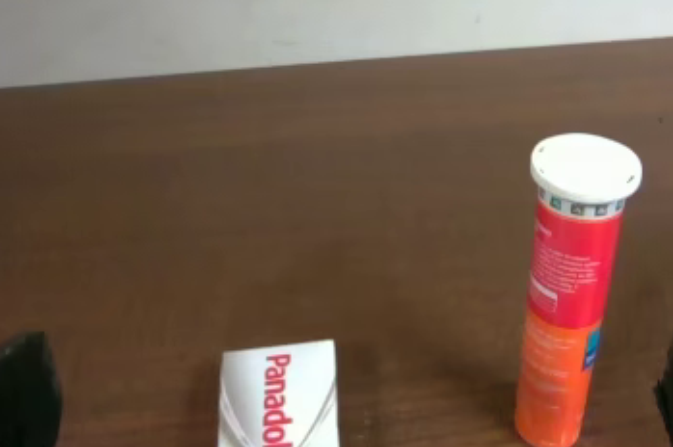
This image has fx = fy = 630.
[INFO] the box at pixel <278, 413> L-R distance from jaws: Left: 3 centimetres
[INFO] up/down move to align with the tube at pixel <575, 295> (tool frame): Down: 7 centimetres
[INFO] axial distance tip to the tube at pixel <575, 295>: 10 centimetres
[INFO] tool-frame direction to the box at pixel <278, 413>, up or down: Down
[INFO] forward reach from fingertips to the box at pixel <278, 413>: 10 centimetres
